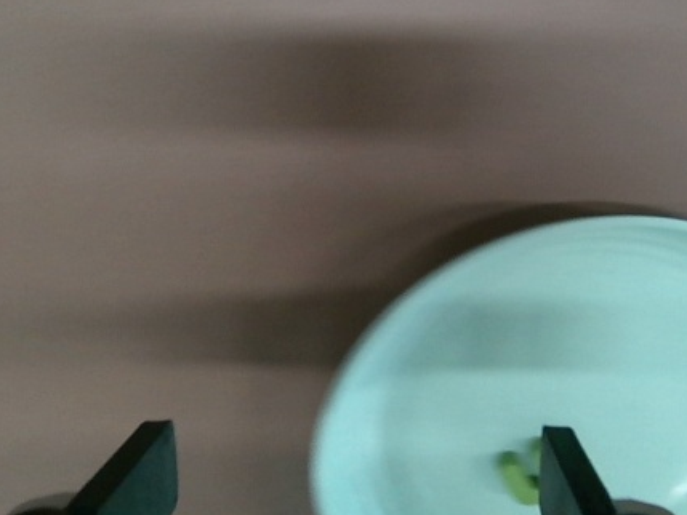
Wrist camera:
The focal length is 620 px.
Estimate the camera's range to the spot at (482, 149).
The depth is 20.2 cm.
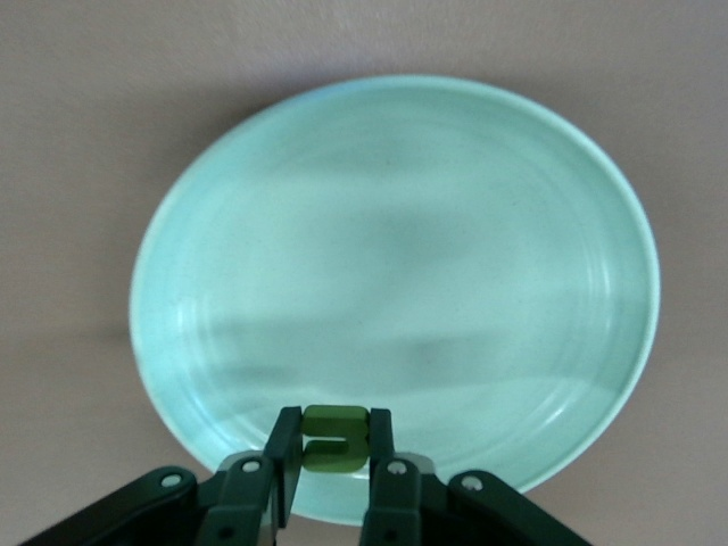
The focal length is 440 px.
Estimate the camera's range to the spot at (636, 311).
The depth is 16.7 cm.
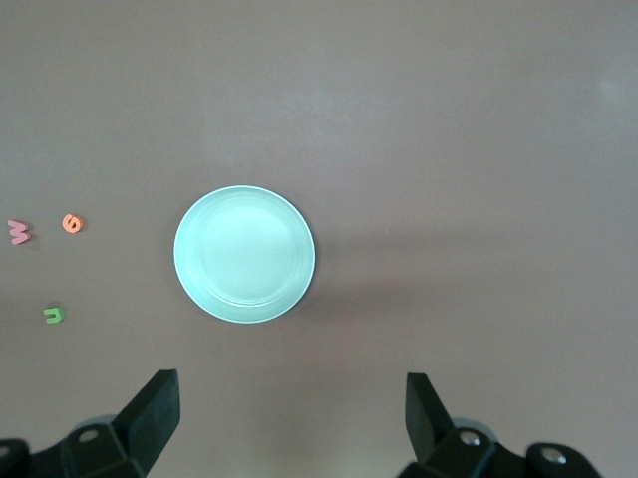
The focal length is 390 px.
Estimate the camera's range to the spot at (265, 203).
The depth is 54.8 cm.
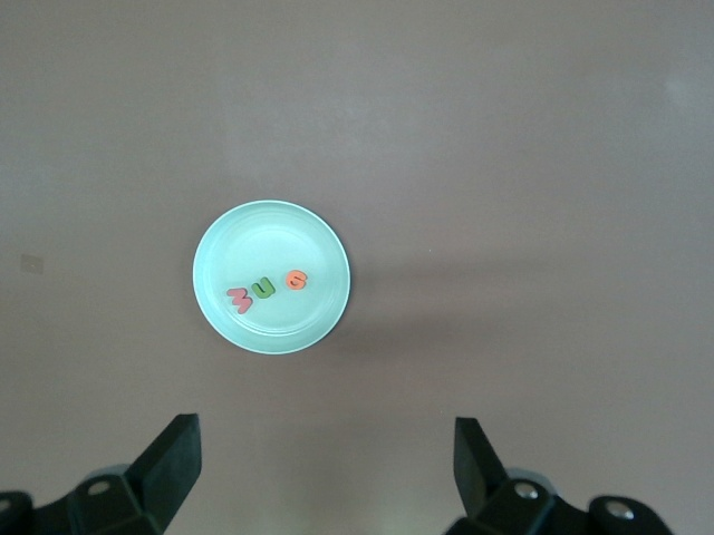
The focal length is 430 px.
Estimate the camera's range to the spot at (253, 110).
The depth is 53.3 cm.
